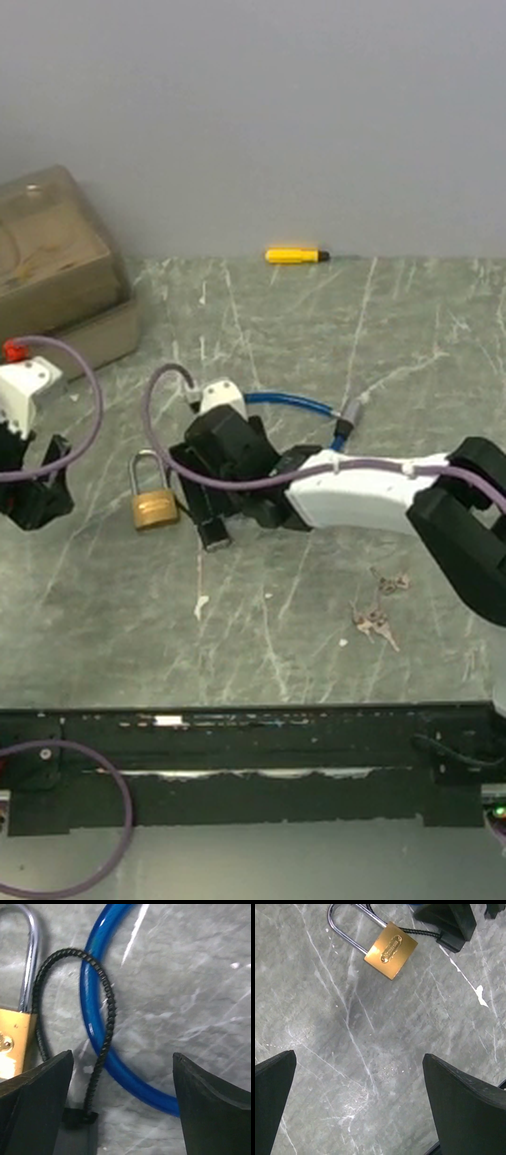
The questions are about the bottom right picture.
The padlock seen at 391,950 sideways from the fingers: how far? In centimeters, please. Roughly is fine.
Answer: Maybe 3 cm right.
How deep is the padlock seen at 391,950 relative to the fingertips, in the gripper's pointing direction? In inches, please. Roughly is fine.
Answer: That'd be 7 in.
